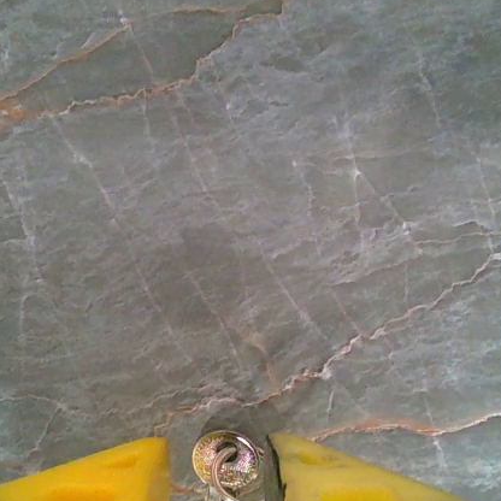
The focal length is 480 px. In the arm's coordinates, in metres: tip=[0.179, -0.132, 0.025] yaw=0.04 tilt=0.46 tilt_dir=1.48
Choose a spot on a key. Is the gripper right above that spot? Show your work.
Key: at (230, 464)
Where the gripper would land: (207, 432)
Offset right in the picture ≈ 0.005 m
Offset up in the picture ≈ -0.007 m
Picture right, in the arm's axes = (cos(yaw), sin(yaw)) = (cos(0.04), sin(0.04)) = (0.999, 0.040)
Picture up, in the arm's axes = (-sin(yaw), cos(yaw)) = (-0.040, 0.999)
Move = offset right · picture right + offset up · picture up = 0.005 · (0.999, 0.040) + (-0.007) · (-0.040, 0.999) = (0.005, -0.007) m
Target = tip + move = (0.179, -0.132) + (0.005, -0.007) = (0.184, -0.139) m
Length of the move = √(0.005² + (-0.007)²) = 0.009 m
Lined up (within 0.02 m)? 0.009 < 0.02, so yes
